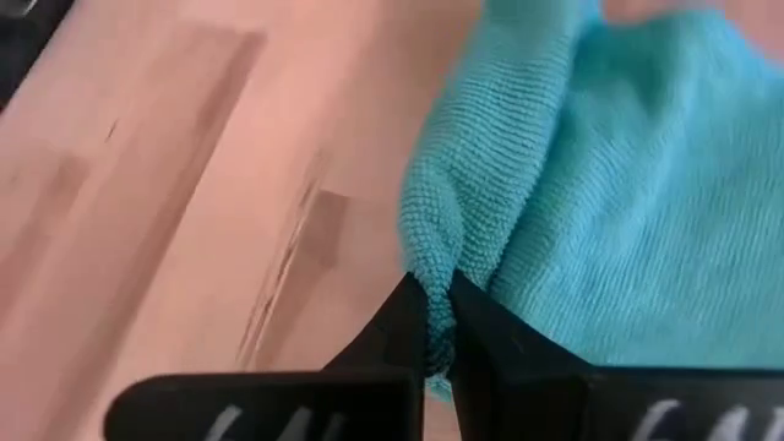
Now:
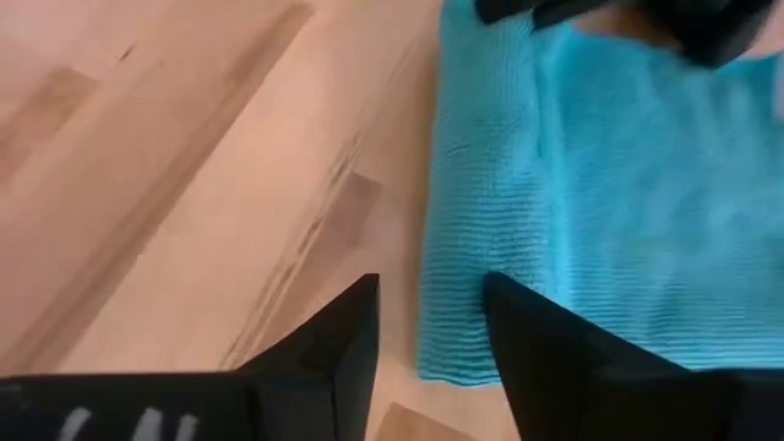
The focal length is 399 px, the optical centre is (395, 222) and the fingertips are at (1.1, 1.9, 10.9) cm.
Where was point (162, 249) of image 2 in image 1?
[157, 306]
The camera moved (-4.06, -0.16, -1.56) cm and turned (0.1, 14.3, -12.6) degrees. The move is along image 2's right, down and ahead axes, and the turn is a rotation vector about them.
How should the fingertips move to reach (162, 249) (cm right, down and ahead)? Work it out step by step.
Same point in image 1: (157, 306)
Lens distortion: small
Without the rotation = (157, 306) rotated by (-0.1, -14.3, 12.6) degrees = (-22, 247)
Shift in x = -22 - 162 = -184 px
Pixels from centre = -22 - 395 = -417 px
Depth = (focal length * move right - pixels from centre * move ahead) / shift = (399 * (-4.06) - (-417) * (-1.56)) / (-184) = (-1619.94 - 650.52) / (-184) = -2270.46 / (-184) = 12.3 cm
Right of the camera = (x - centre x) * depth / focal length = (162 - 395) * 12.3 / 399 = -7.2 cm
Down from the camera = (y - centre y) * depth / focal length = (249 - 222) * 12.3 / 399 = 0.8 cm
Offset = (right, down, depth) - fingertips = (-7.2, 0.8, 12.3) - (1.1, 1.9, 10.9) = (-8.3, -1.1, 1.4) cm
Between the fingers? no
